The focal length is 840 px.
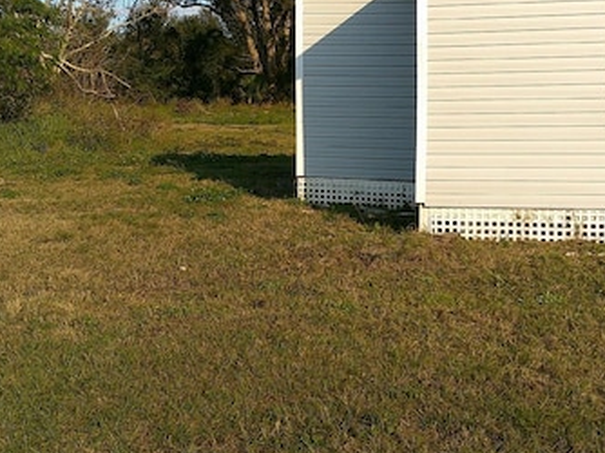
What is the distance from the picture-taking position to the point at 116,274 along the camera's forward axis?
6851 millimetres

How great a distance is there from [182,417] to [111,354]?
3.60ft

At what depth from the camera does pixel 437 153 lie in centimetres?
794

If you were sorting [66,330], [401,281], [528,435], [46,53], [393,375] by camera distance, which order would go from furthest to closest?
[46,53] → [401,281] → [66,330] → [393,375] → [528,435]

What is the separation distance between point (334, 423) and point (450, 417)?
53 cm

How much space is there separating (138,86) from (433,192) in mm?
27677

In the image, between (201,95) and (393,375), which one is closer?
(393,375)

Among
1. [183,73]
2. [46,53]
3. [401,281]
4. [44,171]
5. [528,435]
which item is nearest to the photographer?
[528,435]

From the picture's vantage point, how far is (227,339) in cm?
506

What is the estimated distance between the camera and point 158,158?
16.4m

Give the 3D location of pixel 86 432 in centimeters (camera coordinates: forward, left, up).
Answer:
(379, 96, -91)

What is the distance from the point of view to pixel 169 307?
19.0ft

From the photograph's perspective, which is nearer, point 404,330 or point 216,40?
point 404,330

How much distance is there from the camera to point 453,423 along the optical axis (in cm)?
378

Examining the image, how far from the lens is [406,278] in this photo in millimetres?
6486

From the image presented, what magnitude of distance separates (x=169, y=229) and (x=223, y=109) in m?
25.0

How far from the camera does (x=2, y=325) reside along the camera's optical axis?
5471 mm

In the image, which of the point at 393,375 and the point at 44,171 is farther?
the point at 44,171

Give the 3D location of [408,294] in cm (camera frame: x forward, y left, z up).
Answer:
(599, -75, -48)

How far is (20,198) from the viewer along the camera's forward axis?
11452mm

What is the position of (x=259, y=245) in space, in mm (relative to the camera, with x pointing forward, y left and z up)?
(7847, 396, -172)

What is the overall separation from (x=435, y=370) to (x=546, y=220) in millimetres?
3714

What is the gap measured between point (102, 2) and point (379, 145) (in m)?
23.5
